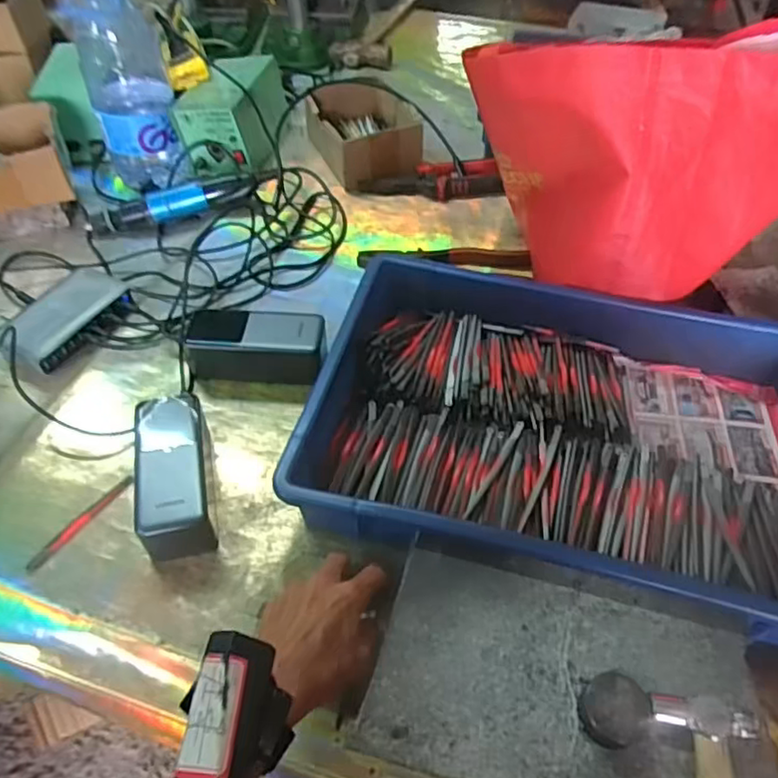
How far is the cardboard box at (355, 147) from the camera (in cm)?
83.8
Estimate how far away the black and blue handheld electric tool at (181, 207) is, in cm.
76.1
